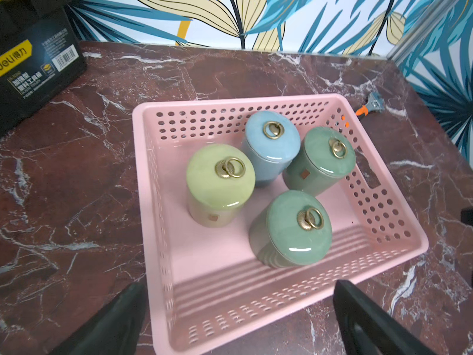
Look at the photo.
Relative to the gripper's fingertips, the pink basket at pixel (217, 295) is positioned 1.1 in to the left, 6.0 in down and 3.9 in forward.
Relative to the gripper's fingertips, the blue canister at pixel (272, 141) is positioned 1.7 in to the right, 0.4 in up and 7.3 in forward.
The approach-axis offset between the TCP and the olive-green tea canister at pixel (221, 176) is 5.1 in.
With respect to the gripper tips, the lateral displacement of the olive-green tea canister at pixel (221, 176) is 0.8 in to the left.
